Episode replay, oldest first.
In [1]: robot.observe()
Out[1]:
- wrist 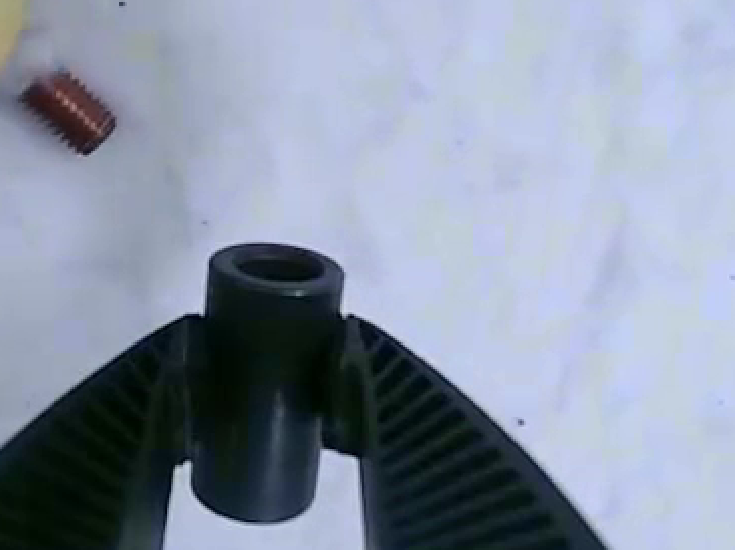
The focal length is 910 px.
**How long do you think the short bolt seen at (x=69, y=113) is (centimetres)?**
Looks like 1.4 cm.

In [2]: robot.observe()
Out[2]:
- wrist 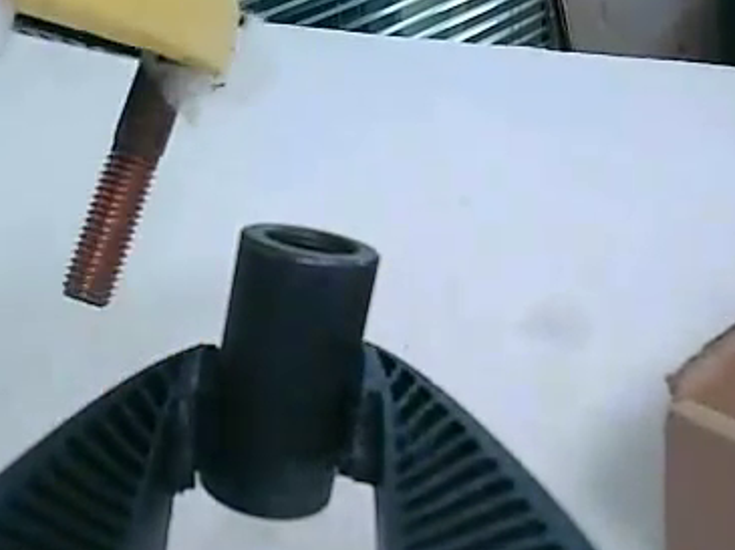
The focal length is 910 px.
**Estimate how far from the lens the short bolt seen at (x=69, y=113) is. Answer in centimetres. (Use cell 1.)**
The camera is 14.8 cm from the short bolt seen at (x=69, y=113).

